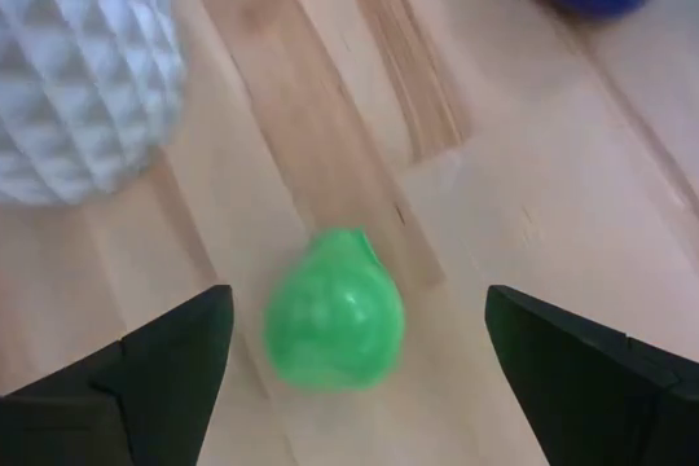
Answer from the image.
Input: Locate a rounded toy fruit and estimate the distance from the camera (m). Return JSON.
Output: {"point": [334, 328], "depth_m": 0.13}
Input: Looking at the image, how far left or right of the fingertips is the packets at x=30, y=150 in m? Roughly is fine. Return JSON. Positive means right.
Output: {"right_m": null}
